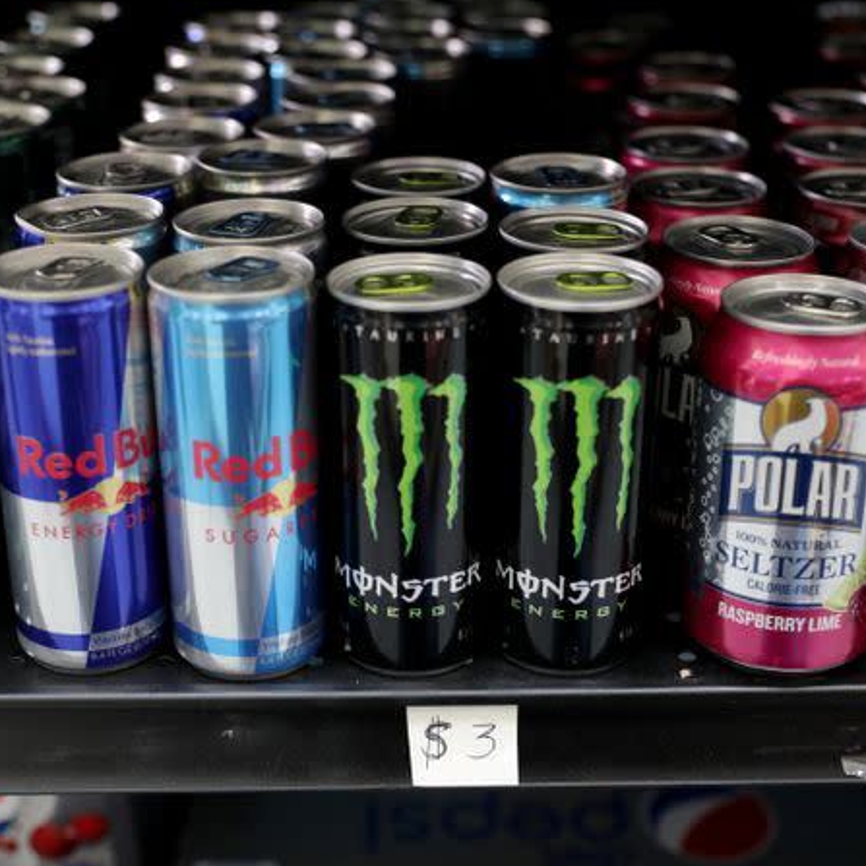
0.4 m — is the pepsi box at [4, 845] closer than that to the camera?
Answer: no
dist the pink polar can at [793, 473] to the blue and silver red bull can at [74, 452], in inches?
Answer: 8.7 in
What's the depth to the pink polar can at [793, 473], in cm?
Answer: 67.6 cm
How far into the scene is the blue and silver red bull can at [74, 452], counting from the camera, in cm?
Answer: 68.3 cm
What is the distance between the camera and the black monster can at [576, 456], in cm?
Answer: 68.3 cm
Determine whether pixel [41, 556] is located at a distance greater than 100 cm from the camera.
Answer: no
